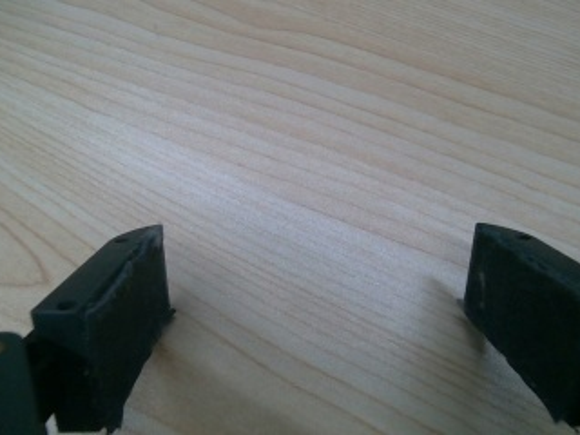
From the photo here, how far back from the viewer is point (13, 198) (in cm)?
14.3

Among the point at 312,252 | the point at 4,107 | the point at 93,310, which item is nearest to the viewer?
the point at 93,310

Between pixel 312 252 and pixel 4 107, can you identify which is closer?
pixel 312 252

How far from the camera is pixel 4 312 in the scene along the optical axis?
124 mm

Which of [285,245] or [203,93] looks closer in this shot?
[285,245]

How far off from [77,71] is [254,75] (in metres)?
0.080

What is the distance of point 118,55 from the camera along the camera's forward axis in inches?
7.06

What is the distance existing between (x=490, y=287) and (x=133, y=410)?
0.334ft

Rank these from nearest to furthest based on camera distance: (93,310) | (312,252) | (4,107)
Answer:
(93,310)
(312,252)
(4,107)

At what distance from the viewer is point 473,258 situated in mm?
95

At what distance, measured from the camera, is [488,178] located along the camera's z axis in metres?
0.152

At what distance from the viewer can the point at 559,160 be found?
156 millimetres

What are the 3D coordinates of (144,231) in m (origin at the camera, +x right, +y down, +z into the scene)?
(-0.034, 0.003, 0.091)

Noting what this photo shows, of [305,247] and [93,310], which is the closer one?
[93,310]

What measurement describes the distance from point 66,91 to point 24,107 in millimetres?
18

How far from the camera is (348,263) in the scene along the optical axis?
0.134m

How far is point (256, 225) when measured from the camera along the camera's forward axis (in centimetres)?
14.0

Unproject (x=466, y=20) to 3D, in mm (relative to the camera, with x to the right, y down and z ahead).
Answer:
(88, -98, 196)

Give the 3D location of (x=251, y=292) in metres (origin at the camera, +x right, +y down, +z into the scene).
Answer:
(-0.013, 0.025, 0.129)

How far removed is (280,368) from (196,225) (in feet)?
0.185

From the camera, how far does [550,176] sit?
0.152 m

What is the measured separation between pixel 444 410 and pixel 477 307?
4.0cm

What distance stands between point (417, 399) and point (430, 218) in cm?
6.1
